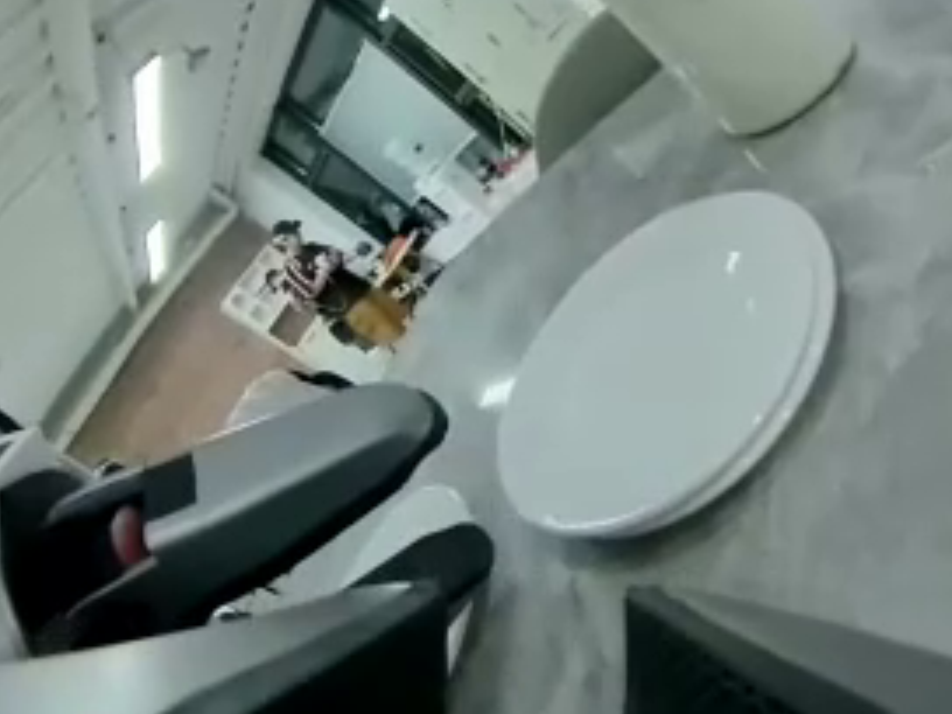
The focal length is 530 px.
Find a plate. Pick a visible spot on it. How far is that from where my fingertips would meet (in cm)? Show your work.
Where the fingertips would meet: at (505, 578), depth: about 10.7 cm
Plate: at (677, 362), depth: about 18.9 cm
Forward = object depth - fingertip depth = 18.9 - 10.7 = 8.2 cm
Right of the fingertips: about 5.8 cm
Down from the fingertips: about -4.2 cm
Straight-line distance = sqrt(forward^2 + right^2 + down^2) = sqrt(8.2^2 + 5.8^2 + (-4.2)^2) = 10.9 cm
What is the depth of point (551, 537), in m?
0.199
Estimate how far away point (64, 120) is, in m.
2.220
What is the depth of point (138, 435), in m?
4.111
